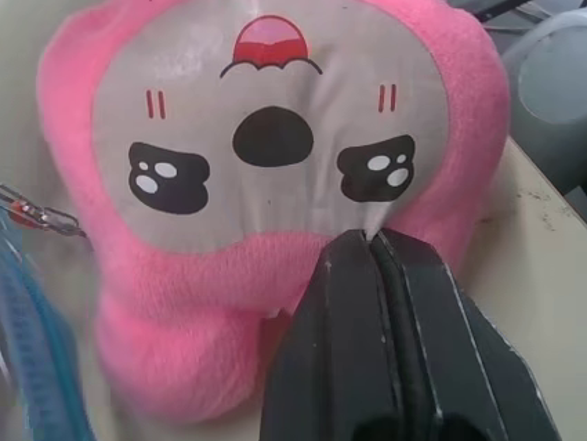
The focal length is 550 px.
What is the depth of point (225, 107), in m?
0.098
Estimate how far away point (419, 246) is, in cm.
8.8
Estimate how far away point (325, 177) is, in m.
0.100
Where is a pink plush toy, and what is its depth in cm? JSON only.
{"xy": [267, 152], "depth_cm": 9.8}
